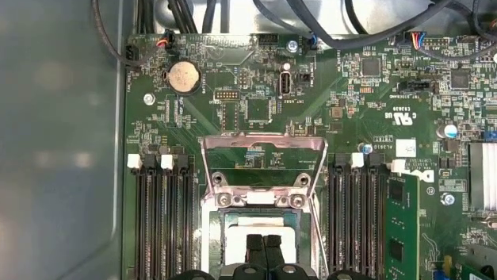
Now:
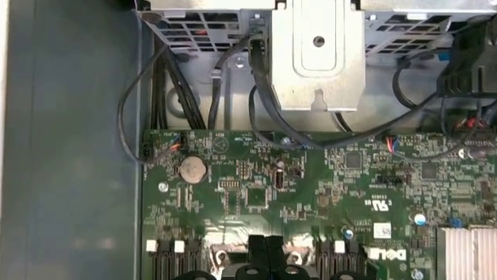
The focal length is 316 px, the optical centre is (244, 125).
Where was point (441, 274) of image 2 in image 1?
[476, 198]
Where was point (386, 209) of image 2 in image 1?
[410, 122]
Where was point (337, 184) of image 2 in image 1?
[352, 94]
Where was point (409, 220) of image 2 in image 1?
[437, 136]
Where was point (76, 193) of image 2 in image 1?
[26, 39]
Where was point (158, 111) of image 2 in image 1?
[145, 20]
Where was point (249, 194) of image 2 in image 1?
[249, 107]
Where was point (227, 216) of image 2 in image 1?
[224, 133]
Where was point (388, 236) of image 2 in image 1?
[413, 155]
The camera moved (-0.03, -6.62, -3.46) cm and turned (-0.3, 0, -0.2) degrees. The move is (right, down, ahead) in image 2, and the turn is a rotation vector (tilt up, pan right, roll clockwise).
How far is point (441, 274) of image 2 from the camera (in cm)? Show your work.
Same point in image 1: (476, 198)
Lens distortion: small
With the camera's turn undone = (476, 198) rotated by (0.3, 0, 0.2) degrees = (475, 197)
Shift in y = 197 - 274 = -77 px
Pixels from centre = 197 - 125 = 72 px
Depth = (focal length × move down - pixels from centre × move ahead) / shift = (316 × (-6.62) - 72 × (-3.46)) / (-77) = (-2091.92 - (-249.12)) / (-77) = -1842.8 / (-77) = 23.9 cm
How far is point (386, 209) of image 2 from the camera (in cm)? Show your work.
Same point in image 1: (410, 122)
Lens distortion: small
With the camera's turn undone = (410, 122) rotated by (0.3, 0, 0.2) degrees = (410, 121)
Shift in y = 121 - 209 = -88 px
Pixels from centre = 121 - 125 = -4 px
Depth = (focal length × move down - pixels from centre × move ahead) / shift = (316 × (-6.62) - (-4) × (-3.46)) / (-88) = (-2091.92 - 13.84) / (-88) = -2105.76 / (-88) = 23.9 cm
